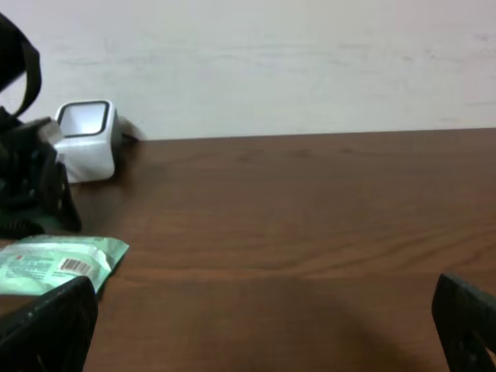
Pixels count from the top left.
**whats the distance gripper tips -> the pale green packet
Options: 6.5 inches | 2.0 inches | 11.7 inches | 3.6 inches**
11.7 inches

